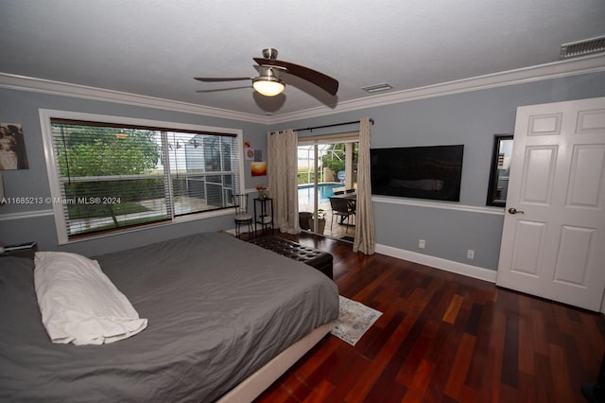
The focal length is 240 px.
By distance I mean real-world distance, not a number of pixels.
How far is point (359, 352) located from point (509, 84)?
3.28 m

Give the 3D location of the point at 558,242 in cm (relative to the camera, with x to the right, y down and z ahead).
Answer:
(271, 44, 251)

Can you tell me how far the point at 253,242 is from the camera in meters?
3.18

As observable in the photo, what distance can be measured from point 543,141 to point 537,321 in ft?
5.96

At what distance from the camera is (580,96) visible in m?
2.38

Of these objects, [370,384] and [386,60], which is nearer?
[370,384]

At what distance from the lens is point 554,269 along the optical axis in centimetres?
255

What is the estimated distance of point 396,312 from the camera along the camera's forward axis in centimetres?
243

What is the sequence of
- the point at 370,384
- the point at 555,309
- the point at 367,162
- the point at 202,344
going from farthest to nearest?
the point at 367,162 → the point at 555,309 → the point at 370,384 → the point at 202,344

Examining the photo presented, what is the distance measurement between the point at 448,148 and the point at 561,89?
3.68ft

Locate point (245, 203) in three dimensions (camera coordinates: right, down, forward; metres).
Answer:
(-1.20, 0.05, 4.95)

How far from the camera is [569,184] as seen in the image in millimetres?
2404

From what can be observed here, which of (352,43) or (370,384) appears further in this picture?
(352,43)

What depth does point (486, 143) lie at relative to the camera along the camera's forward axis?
2.91 metres

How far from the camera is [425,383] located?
65.8 inches

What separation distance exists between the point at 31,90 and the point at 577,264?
20.3 feet

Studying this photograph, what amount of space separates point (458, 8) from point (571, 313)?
9.97 feet

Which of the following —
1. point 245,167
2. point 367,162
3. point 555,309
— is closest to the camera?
point 555,309

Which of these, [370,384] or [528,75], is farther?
[528,75]

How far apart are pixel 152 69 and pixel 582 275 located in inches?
193

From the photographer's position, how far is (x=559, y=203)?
97.2 inches

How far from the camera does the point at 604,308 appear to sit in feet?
7.54

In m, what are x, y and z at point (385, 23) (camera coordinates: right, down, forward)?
(0.59, -1.28, 1.70)
